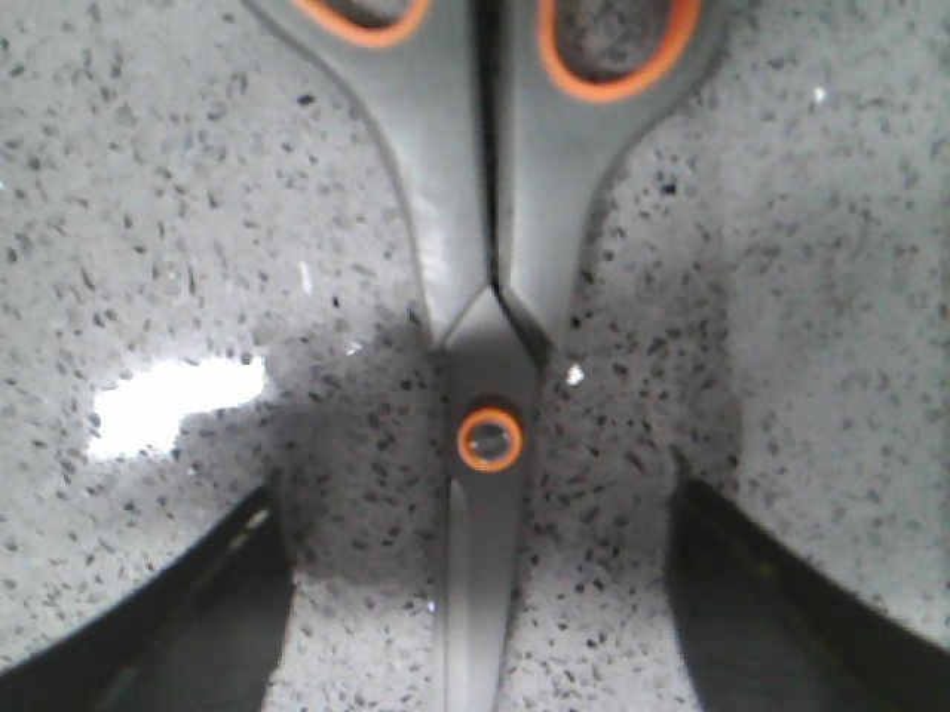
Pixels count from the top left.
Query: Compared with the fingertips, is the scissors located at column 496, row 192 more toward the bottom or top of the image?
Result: top
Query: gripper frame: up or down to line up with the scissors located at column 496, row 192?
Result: up
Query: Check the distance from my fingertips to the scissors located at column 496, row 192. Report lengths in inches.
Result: 2.2 in
